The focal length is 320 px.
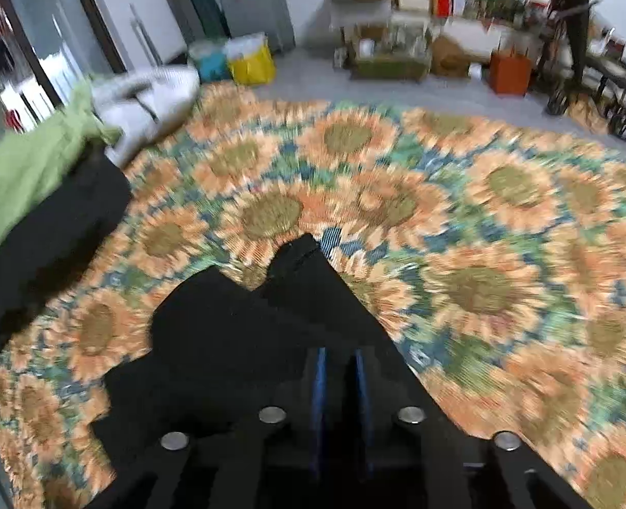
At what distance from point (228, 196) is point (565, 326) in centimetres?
23.1

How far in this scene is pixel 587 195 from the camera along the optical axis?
0.557 feet

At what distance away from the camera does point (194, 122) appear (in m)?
0.30

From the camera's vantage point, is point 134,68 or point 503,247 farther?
point 134,68

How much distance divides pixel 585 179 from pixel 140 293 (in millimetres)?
346

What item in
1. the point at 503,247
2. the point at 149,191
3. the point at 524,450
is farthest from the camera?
the point at 149,191

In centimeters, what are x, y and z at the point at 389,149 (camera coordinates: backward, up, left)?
(-21.6, 7.7, -5.5)

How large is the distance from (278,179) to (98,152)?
0.20m

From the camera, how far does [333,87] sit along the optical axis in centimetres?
154.5

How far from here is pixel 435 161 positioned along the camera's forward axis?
0.20m

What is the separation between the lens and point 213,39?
188.9 cm

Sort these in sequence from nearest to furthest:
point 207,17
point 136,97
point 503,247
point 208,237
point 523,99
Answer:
point 503,247
point 208,237
point 136,97
point 523,99
point 207,17

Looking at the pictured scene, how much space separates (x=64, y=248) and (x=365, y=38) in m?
1.86

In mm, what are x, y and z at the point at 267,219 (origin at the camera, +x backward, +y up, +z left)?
(-201, 23, 29)

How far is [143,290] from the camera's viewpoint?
7.55 inches

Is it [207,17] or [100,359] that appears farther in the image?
[207,17]

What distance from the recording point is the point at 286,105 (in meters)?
0.28

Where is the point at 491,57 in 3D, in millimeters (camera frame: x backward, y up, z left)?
(-1244, 1078, -923)

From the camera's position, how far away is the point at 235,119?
0.28 m

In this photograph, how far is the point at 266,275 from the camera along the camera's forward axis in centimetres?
18.1

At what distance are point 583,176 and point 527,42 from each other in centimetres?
163.8

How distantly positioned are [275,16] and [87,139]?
2.20 m

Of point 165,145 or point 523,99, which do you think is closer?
point 165,145
